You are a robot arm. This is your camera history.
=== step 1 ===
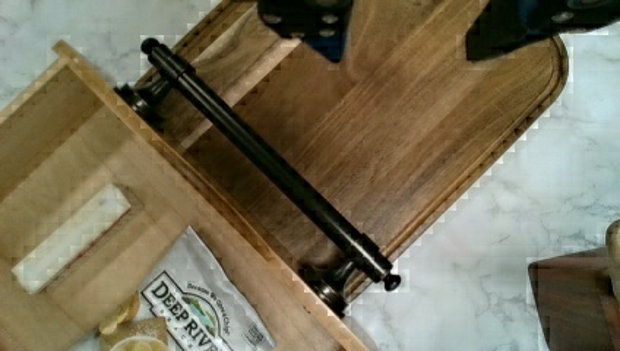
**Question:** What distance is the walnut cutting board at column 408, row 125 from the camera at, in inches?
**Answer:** The depth is 17.8 inches.

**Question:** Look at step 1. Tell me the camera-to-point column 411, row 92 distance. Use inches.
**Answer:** It's about 18.0 inches away.

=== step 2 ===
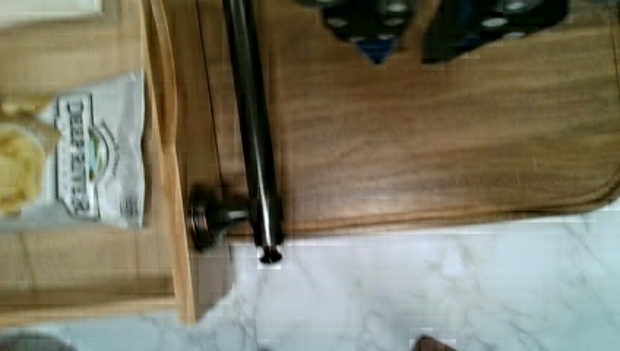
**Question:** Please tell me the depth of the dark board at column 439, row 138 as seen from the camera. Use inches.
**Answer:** About 14.8 inches from the camera.

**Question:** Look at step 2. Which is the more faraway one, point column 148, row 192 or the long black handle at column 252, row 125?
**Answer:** Probably point column 148, row 192.

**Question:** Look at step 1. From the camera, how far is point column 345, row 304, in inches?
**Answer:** Looks like 13.9 inches.

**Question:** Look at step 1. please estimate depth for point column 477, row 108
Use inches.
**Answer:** 17.8 inches.

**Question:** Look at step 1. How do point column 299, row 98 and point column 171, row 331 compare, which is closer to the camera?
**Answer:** Point column 171, row 331 is nearer.

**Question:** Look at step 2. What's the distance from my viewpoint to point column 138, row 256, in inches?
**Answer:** Maybe 15.2 inches.

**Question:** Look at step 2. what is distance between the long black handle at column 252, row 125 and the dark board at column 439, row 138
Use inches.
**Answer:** About 6.3 inches, straight-line.

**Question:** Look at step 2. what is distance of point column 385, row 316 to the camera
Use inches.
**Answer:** It's roughly 15.5 inches from the lens.

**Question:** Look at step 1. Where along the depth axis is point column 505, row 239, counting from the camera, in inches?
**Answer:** The depth is 17.5 inches.

